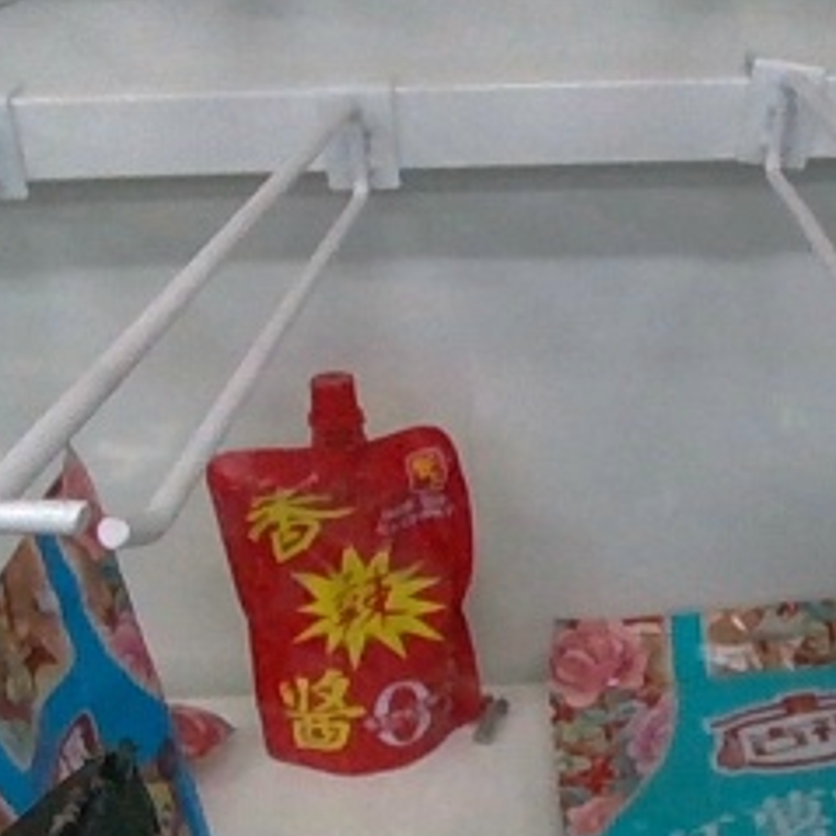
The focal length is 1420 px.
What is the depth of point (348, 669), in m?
0.569
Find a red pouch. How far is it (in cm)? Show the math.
Location: (341, 529)
Edges: (240, 597), (469, 546)
Apparent size = sqrt((469 - 240)^2 + (597 - 546)^2) = 235 px
Physical size: about 9.1 cm
Depth = focal length * physical size / apparent size = 1420 * 9.1 / 235 = 55.0 cm
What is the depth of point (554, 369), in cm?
56.8
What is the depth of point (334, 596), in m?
0.556
